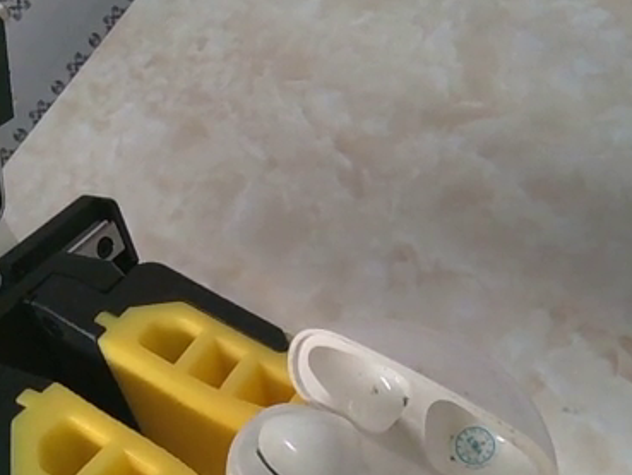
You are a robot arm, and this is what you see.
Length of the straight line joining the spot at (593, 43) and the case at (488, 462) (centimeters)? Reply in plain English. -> The distance is about 37.8 cm.
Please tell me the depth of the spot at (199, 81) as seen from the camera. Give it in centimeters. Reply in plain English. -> 54.0 cm or so.
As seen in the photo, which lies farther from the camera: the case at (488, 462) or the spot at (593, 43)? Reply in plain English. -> That would be the spot at (593, 43).
